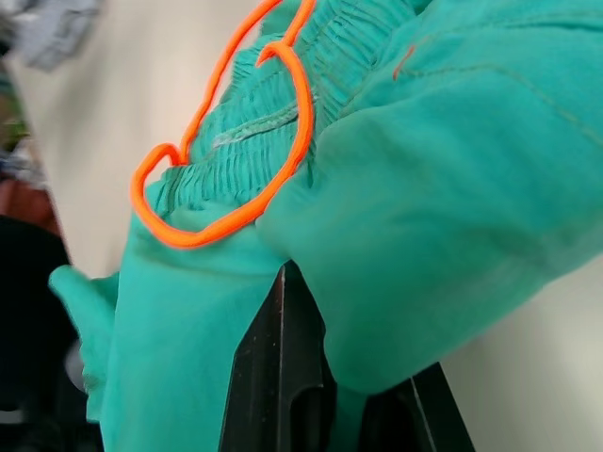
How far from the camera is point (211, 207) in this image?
0.128 metres

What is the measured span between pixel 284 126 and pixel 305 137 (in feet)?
0.060

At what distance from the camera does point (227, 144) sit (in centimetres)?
13.3

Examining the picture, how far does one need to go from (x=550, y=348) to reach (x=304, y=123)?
9.1 centimetres

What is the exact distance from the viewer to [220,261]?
11.1 cm

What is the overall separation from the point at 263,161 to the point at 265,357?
72 millimetres

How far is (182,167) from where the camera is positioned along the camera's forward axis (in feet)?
0.482

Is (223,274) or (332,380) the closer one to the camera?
(332,380)

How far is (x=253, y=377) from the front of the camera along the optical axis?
61 millimetres

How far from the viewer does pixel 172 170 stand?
14.8 centimetres

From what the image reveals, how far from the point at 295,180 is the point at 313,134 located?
1.7 centimetres

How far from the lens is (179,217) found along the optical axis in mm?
133

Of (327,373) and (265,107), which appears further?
(265,107)

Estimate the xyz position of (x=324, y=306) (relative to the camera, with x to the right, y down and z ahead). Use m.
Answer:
(0.004, 0.015, 0.068)

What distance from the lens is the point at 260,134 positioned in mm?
124

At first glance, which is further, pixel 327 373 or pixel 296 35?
pixel 296 35

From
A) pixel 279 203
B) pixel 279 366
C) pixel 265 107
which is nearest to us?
pixel 279 366

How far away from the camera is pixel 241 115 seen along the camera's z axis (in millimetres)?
135

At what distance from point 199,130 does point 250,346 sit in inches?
4.52

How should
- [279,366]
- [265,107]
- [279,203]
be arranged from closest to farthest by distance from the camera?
[279,366] < [279,203] < [265,107]

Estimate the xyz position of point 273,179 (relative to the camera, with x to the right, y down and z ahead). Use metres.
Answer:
(-0.008, -0.012, 0.104)

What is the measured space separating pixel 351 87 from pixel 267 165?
3.5 cm

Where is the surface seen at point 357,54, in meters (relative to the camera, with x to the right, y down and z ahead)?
(0.016, -0.048, 0.105)
